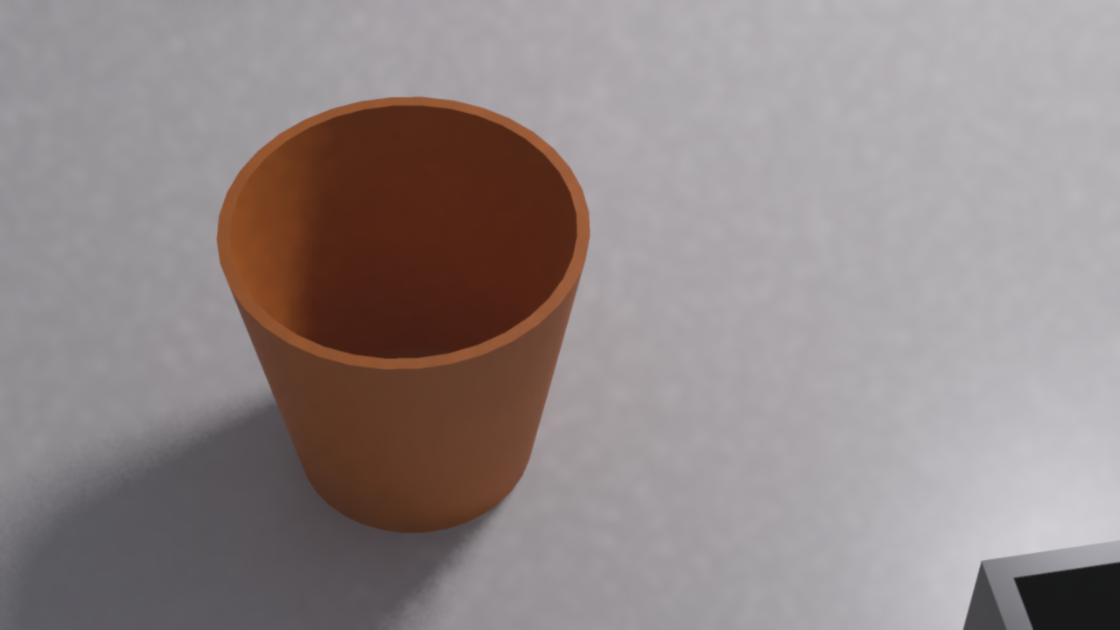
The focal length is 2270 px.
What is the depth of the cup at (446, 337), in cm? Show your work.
Real size ≈ 10.5 cm
Edges: (351, 103), (509, 493)
Apparent size = √((509 - 351)² + (493 - 103)²) = 421 px
Depth = focal length × real size / apparent size = 2270 × 10.5 / 421 = 56.6 cm
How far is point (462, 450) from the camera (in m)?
0.536
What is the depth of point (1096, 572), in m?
0.475
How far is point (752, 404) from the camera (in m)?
0.596
